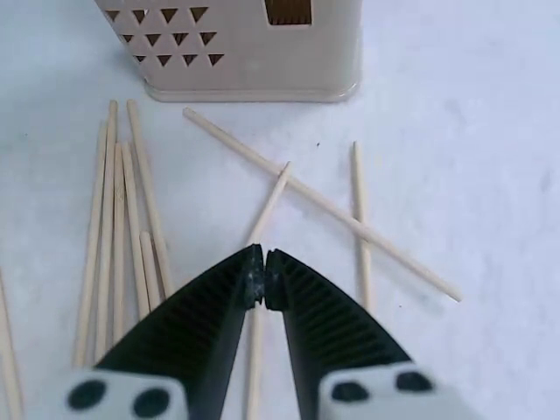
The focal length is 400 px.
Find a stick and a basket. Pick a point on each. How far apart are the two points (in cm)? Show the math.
Stick: at (359, 227), depth ≈ 21.5 cm
Basket: at (197, 50), depth ≈ 22.9 cm
Gap in the image plane ≈ 13.6 cm
Depth gap = 22.9 − 21.5 = 1.4 cm
Distance = √(gap in the image plane² + depth gap²) = √(13.6² + 1.4²) = 13.7 cm
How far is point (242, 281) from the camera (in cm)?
11.8
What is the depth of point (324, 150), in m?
0.241
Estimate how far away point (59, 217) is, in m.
0.249
